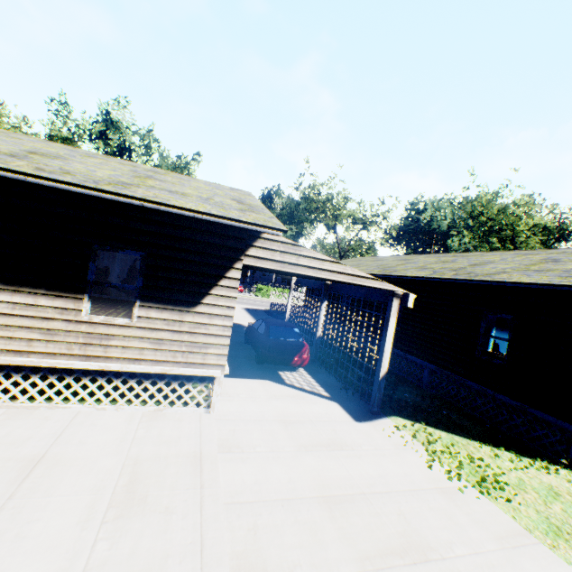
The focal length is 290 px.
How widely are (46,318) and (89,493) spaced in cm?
354

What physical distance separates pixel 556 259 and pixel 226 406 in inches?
475

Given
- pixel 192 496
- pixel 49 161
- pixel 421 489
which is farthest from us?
pixel 49 161

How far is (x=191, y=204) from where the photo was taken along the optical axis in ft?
18.7

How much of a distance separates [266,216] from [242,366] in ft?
20.6

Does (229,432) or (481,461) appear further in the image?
(481,461)

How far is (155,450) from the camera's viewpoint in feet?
17.5

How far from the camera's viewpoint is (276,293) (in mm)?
44471

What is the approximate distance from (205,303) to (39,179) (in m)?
3.62

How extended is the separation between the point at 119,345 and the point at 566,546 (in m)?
8.83

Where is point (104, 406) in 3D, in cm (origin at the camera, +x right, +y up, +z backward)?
(-399, -265, -635)

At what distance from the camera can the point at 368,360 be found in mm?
15167

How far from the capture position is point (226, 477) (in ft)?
16.2

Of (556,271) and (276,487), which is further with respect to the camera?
(556,271)

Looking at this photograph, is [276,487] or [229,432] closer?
[276,487]

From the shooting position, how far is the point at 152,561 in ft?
11.1

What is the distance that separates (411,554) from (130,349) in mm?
6155

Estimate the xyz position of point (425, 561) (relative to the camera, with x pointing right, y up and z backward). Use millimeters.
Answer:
(1922, -3797, -3957)

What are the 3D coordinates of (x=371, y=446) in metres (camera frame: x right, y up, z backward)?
(1.99, -3.74, -6.72)

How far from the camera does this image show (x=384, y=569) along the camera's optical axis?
12.3 feet

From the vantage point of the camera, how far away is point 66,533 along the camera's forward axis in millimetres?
3533

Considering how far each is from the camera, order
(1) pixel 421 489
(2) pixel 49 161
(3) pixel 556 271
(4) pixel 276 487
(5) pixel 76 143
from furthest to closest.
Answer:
(5) pixel 76 143 → (3) pixel 556 271 → (2) pixel 49 161 → (1) pixel 421 489 → (4) pixel 276 487

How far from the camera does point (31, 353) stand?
5.83 metres
